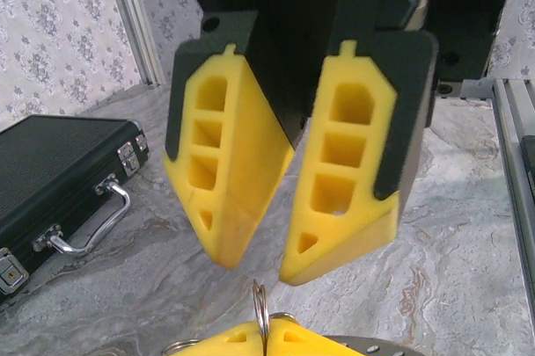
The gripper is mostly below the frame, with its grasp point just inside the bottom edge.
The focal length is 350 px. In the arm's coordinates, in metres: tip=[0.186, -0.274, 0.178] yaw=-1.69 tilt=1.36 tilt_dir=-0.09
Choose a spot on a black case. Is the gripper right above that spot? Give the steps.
Black case: pixel (37, 173)
Going straight down, the gripper lands: below the image
Offset right in the image ≈ -0.261 m
Offset up in the image ≈ 0.272 m
Image right, in the arm's axes = (cos(yaw), sin(yaw)) = (cos(-1.69), sin(-1.69)) = (-0.119, -0.993)
Image up, in the arm's axes = (-sin(yaw), cos(yaw)) = (0.993, -0.119)
Move = offset right * image right + offset up * image up = -0.261 * (-0.119, -0.993) + 0.272 * (0.993, -0.119) = (0.301, 0.227) m
Goal = tip + move = (0.186, -0.274) + (0.301, 0.227) = (0.487, -0.047) m
Distance to move = sqrt(0.301^2 + 0.227^2) = 0.377 m
Lined up (within 0.02 m)? 0.377 >= 0.02, so no
